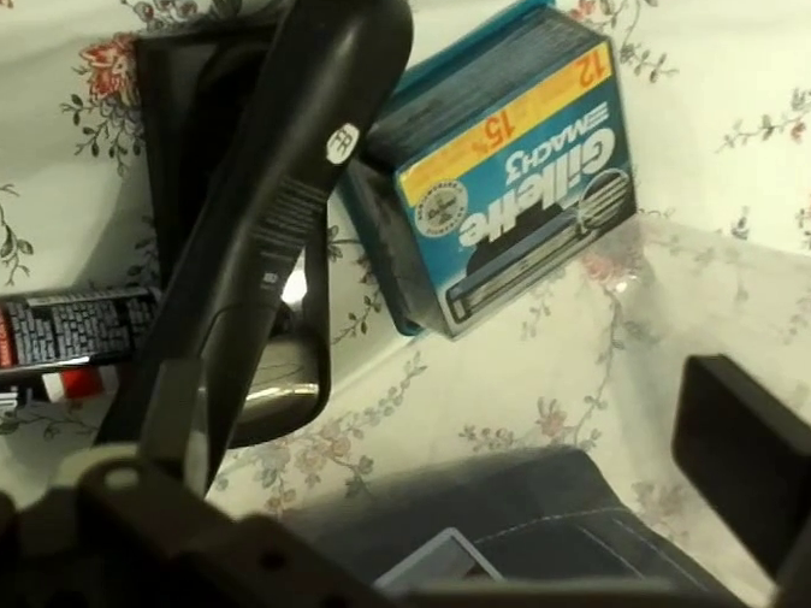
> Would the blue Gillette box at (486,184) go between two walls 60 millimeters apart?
Nope.
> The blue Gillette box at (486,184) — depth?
About 0.296 meters.
